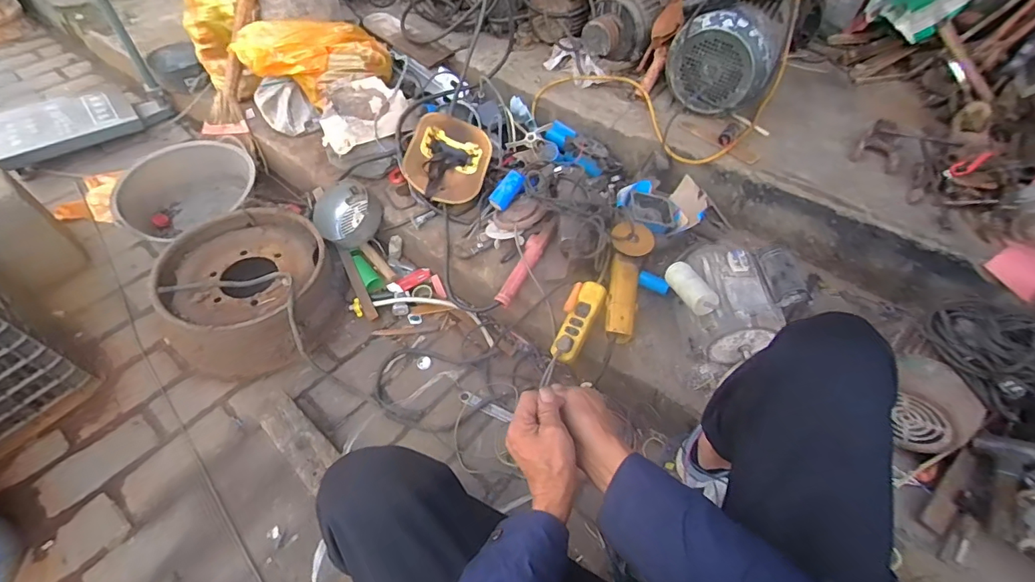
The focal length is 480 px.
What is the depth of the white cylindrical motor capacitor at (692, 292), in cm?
93.9
